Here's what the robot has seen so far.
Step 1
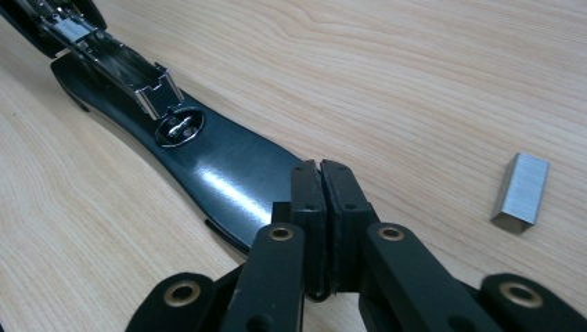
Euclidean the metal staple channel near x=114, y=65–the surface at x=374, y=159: 142 millimetres.
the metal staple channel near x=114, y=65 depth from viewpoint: 153 millimetres.
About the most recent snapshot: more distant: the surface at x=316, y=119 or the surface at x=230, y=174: The surface at x=316, y=119.
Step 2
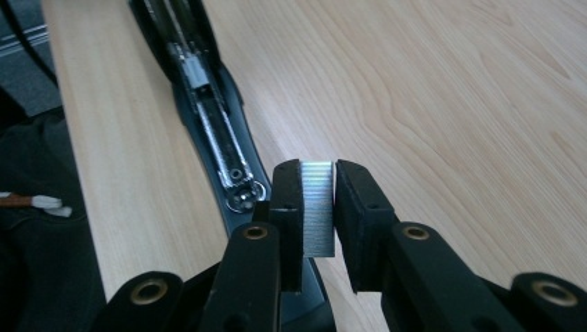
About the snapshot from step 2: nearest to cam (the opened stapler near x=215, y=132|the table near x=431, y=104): The opened stapler.
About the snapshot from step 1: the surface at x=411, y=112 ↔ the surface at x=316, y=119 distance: 54 millimetres.
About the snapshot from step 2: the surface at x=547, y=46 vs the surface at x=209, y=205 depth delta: 53 millimetres.
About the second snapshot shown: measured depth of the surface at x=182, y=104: 238 millimetres.
